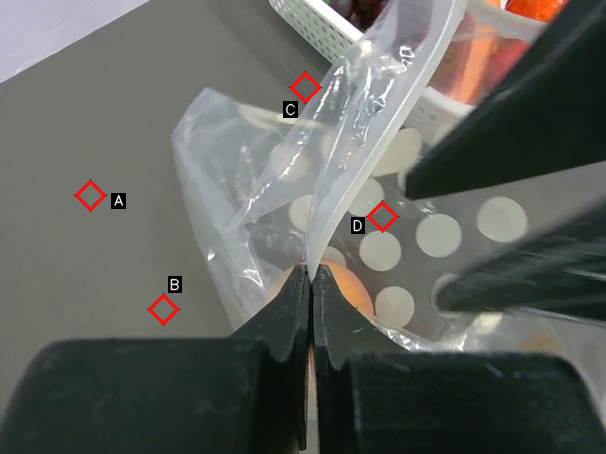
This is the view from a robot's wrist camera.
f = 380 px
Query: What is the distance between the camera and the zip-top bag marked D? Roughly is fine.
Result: Roughly 31 cm.
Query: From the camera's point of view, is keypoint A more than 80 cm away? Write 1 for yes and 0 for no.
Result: 0
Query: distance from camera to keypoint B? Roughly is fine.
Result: Roughly 30 cm.
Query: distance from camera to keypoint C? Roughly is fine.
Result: Roughly 37 cm.
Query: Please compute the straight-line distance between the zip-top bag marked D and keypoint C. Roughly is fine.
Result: Roughly 16 cm.
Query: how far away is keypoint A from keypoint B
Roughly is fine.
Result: Roughly 13 cm.
